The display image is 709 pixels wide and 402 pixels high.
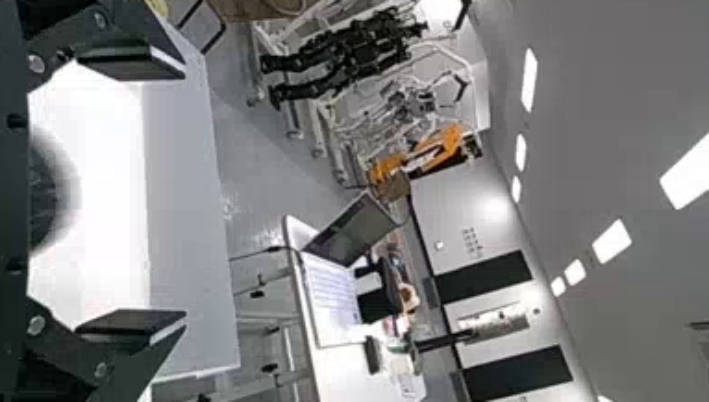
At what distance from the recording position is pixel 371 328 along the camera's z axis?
4.504 feet

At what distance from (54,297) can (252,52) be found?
3.18m

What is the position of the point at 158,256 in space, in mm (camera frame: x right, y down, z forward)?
(-188, 53, 390)

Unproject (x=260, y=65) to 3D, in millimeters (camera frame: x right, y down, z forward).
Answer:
(-727, -1043, 3090)

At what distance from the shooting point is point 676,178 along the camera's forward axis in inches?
109.31

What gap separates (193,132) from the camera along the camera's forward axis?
43.0cm

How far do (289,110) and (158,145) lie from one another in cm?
312.6

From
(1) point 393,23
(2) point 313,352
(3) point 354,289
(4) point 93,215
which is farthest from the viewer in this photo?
(1) point 393,23

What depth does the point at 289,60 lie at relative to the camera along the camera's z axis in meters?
3.04

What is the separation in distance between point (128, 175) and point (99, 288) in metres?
0.12

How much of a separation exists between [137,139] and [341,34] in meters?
2.80

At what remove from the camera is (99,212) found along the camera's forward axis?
357 mm

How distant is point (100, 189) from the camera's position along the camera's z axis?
1.205 ft

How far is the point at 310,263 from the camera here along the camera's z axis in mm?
1074

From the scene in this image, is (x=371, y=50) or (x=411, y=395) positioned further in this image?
(x=371, y=50)

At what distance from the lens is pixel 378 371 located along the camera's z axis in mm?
1290

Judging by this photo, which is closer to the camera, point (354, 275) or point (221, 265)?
point (221, 265)

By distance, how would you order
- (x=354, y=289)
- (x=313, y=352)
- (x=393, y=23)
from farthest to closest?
(x=393, y=23)
(x=354, y=289)
(x=313, y=352)

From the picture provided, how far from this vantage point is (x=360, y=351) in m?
1.23

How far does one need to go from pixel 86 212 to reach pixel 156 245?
0.07m

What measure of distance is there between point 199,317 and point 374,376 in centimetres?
103.7

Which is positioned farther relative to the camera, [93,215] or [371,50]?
[371,50]

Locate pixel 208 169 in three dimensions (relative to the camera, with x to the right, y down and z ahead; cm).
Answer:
(-14.7, -3.2, 40.8)
